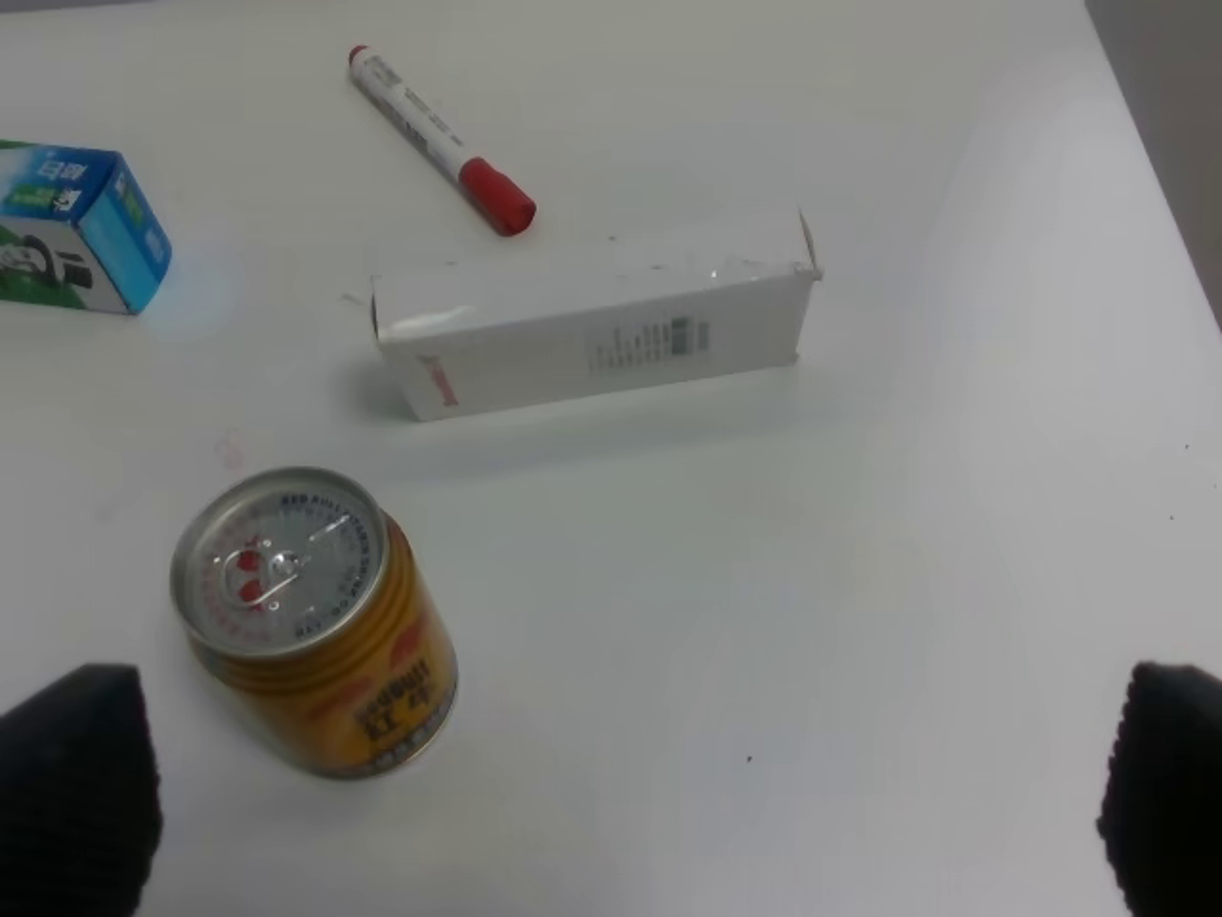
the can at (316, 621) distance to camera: 31 centimetres
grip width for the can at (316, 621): 6 centimetres
